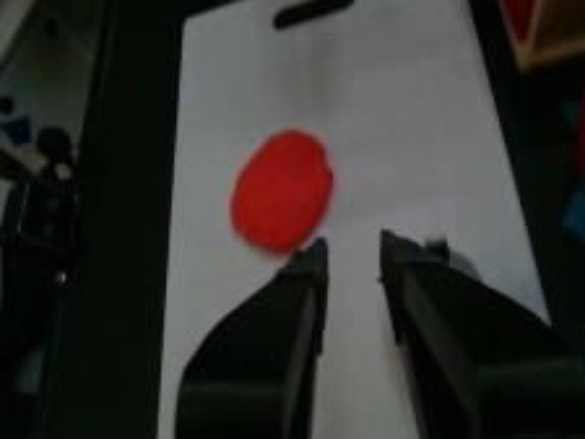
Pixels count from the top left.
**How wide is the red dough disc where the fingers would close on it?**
~7.1 cm.

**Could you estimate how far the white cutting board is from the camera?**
~33.6 cm.

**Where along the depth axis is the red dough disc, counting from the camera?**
~31.6 cm.

